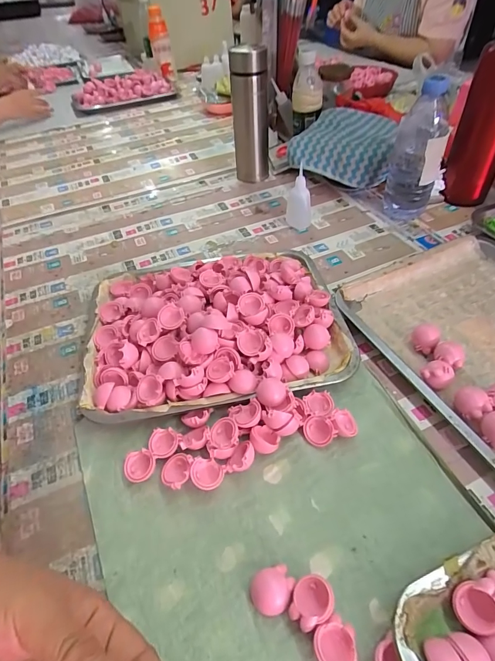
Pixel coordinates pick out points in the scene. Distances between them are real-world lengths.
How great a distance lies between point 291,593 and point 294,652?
0.034 metres

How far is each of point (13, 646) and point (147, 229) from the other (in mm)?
569

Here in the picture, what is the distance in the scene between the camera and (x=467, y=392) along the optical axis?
14.74 inches

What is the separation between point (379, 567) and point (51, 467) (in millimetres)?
303

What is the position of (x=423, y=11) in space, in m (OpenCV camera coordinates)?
(0.558, -1.010, 1.212)

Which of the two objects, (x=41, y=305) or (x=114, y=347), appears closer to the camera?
(x=114, y=347)

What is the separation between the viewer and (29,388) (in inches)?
17.06

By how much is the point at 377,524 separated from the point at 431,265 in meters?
0.357

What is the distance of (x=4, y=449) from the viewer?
1.269 ft

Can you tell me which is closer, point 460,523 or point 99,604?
point 99,604

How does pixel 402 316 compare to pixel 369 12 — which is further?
pixel 369 12

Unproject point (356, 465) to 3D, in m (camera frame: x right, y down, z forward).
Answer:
(0.101, 0.125, 0.355)

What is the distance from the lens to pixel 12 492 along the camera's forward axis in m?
0.352

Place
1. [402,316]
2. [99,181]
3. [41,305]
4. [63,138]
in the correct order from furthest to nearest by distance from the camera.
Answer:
[63,138], [99,181], [41,305], [402,316]

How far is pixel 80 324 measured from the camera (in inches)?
19.72

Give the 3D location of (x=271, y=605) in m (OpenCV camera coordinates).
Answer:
(0.017, 0.200, 0.279)

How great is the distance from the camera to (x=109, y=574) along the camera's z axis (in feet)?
0.997

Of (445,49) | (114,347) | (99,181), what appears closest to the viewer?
(114,347)

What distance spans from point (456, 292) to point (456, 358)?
140 mm

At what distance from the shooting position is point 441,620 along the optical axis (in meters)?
0.266

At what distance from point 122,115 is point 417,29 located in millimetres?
1006

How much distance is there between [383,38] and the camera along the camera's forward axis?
1.313 meters

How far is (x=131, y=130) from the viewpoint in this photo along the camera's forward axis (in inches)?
39.23
